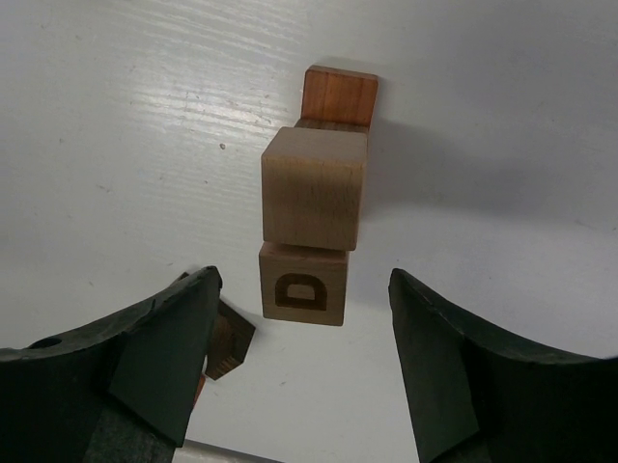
Q1. Which is nearer to us in this shot, the reddish block near [338, 95] or the plain tan cube near [314, 188]?
a) the plain tan cube b) the reddish block
A1. a)

Q2. distance from camera to the spot at pixel [491, 206]?
a) 0.186 metres b) 0.102 metres
A2. a)

Q3. Determine whether the spot at pixel [279, 169] is positioned at a distance of less than 0.2 metres from the camera.
a) No b) Yes
A3. b)

